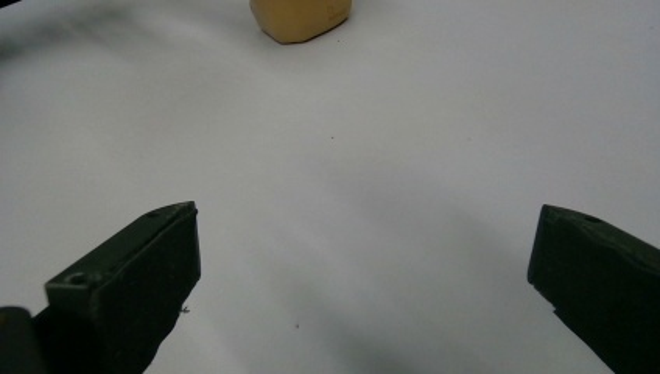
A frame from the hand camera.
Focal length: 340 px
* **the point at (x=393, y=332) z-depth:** 132 millimetres
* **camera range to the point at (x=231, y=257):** 165 millimetres
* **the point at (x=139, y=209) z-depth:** 195 millimetres
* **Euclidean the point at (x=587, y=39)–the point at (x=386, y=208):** 184 millimetres
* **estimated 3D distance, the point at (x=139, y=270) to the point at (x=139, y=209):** 150 millimetres
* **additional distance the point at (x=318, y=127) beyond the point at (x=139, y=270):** 148 millimetres
